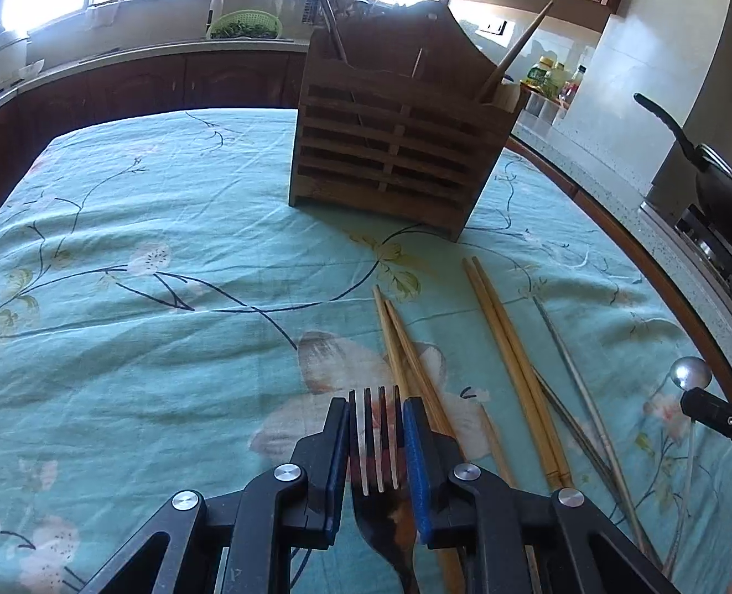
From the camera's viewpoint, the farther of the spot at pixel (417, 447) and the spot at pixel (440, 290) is the spot at pixel (440, 290).
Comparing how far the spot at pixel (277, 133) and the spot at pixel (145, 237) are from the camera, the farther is the spot at pixel (277, 133).
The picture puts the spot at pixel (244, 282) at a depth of 18.5 centimetres.
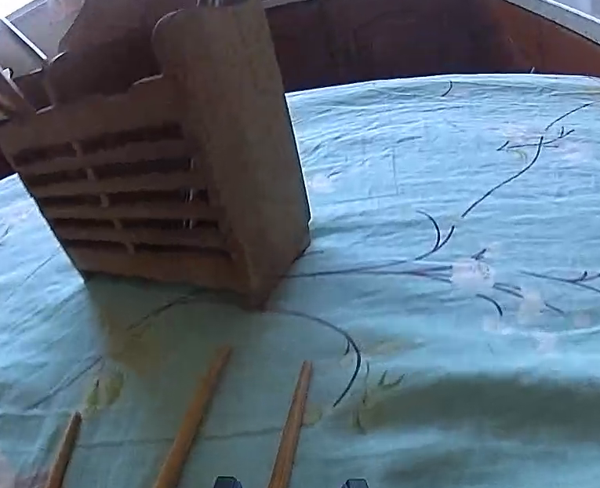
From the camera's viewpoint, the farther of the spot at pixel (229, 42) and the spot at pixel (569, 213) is the spot at pixel (569, 213).
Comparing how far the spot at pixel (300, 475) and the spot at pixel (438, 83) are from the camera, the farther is the spot at pixel (438, 83).
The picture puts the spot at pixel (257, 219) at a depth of 21.7 centimetres.
